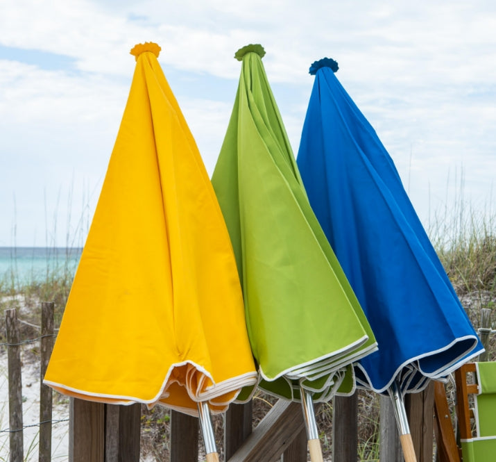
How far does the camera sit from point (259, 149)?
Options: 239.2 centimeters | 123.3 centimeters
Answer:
239.2 centimeters
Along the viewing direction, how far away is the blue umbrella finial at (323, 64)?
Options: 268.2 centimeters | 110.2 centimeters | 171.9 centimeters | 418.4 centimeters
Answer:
268.2 centimeters
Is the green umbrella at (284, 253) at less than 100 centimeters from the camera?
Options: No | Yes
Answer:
No
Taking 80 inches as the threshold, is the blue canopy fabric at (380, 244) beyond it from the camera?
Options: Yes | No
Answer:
Yes
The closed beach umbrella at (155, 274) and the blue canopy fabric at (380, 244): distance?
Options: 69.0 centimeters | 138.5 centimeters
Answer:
69.0 centimeters
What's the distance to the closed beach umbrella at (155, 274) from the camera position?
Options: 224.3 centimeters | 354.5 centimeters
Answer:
224.3 centimeters
